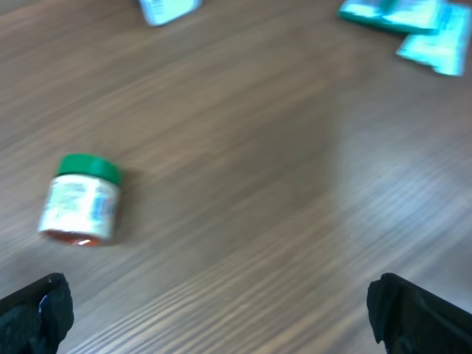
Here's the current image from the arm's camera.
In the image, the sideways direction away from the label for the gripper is right.
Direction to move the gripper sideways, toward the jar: left.
